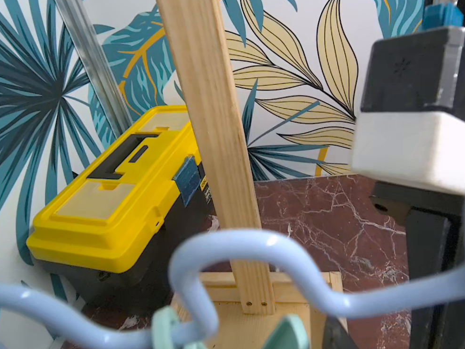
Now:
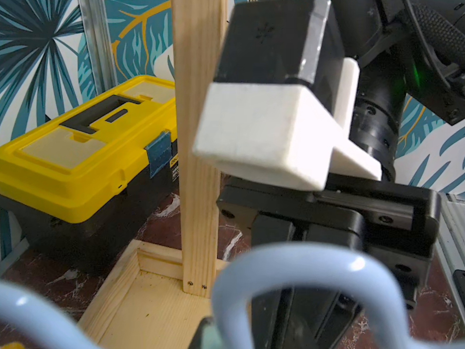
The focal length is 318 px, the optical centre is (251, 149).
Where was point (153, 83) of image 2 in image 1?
[166, 112]
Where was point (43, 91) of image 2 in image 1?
[65, 149]
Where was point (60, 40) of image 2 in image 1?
[69, 96]
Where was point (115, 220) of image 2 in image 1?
[160, 258]
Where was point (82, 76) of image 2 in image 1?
[98, 125]
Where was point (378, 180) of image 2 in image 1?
moved
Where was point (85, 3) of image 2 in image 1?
[84, 53]
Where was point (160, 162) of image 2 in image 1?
[191, 188]
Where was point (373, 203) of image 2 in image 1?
moved
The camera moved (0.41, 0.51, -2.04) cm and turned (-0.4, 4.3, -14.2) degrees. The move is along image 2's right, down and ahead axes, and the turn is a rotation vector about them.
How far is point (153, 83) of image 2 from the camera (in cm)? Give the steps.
Same point in image 1: (166, 112)
Lens distortion: small
Without the rotation = (166, 112) rotated by (0.4, -4.3, 14.2) degrees = (152, 86)
Disparity in y = 86 - 83 = 3 px, too small to triangulate
Estimated depth: about 65.4 cm
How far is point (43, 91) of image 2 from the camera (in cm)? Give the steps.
Same point in image 1: (65, 149)
Lens distortion: small
Without the rotation = (65, 149) rotated by (0.4, -4.3, 14.2) degrees = (38, 96)
Disparity in x = 38 - 43 = -5 px, too small to triangulate
Estimated depth: about 57.5 cm
